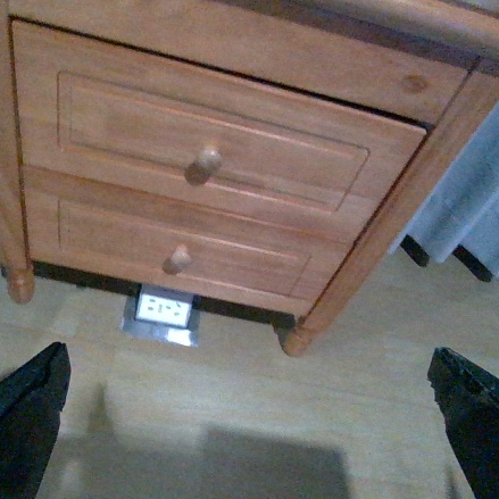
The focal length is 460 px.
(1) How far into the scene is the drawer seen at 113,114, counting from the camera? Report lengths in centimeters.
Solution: 41.1 cm.
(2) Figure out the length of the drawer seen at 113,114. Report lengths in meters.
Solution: 0.361 m.
